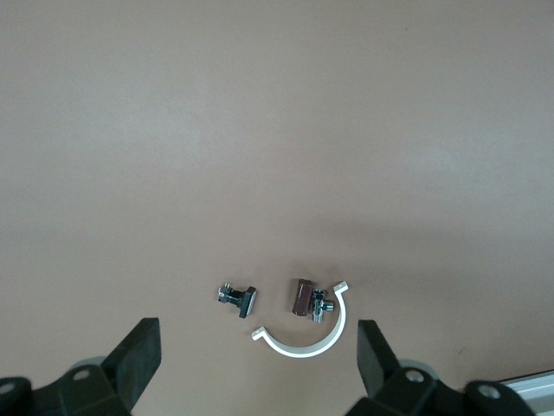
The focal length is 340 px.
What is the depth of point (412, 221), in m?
0.614
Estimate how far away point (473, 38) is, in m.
0.579
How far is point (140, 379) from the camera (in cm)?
13.1
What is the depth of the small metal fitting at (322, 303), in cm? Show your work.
Real size ≈ 5.9 cm
Edges: (322, 289), (322, 320)
Size in the image = 320 - 289 = 31 px
Distance from the camera = focal length * real size / size in the image = 340 * 5.9 / 31 = 64.7 cm
